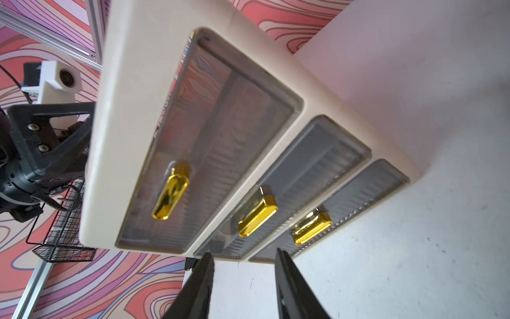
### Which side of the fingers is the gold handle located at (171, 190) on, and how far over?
left 5.1 cm

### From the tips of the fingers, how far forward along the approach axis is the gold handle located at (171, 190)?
3.6 cm

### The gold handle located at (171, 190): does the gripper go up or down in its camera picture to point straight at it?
up

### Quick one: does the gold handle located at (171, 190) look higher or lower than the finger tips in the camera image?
higher

